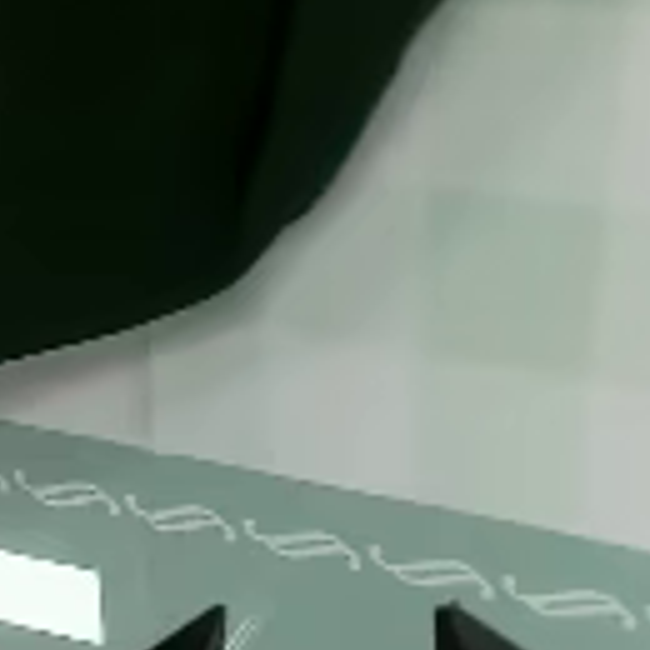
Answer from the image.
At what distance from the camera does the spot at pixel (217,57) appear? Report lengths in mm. 263
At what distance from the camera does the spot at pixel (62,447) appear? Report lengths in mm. 321
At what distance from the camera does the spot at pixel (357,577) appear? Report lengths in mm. 302
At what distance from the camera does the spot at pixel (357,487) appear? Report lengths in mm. 293
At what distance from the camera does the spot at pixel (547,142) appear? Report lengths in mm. 256
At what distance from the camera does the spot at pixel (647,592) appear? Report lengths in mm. 275
